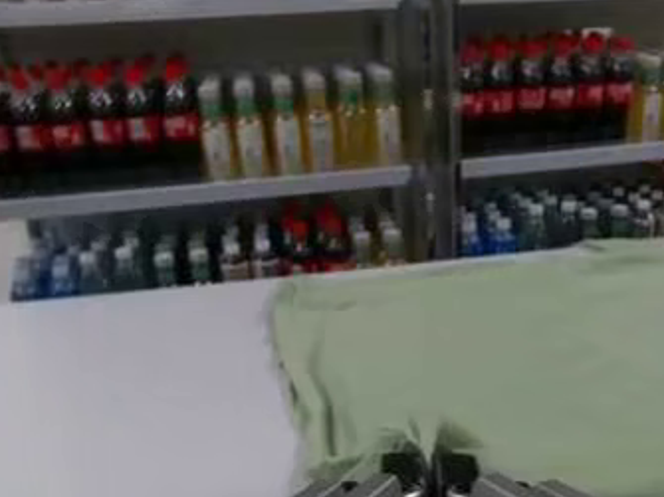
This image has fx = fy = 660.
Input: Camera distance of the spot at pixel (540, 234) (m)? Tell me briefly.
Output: Looking through the camera, the spot at pixel (540, 234) is about 1.502 meters away.
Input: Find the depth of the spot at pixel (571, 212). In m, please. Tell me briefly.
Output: The distance from the camera to the spot at pixel (571, 212) is 1.502 meters.
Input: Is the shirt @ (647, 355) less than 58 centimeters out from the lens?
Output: yep
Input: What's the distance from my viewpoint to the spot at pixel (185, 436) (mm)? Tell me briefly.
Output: From the lens, the spot at pixel (185, 436) is about 396 millimeters away.
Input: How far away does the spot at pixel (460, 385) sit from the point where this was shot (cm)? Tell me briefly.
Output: The camera is separated from the spot at pixel (460, 385) by 42.1 centimeters.
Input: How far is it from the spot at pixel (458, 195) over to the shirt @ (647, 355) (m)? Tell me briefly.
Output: The distance separating the spot at pixel (458, 195) and the shirt @ (647, 355) is roughly 0.957 meters.
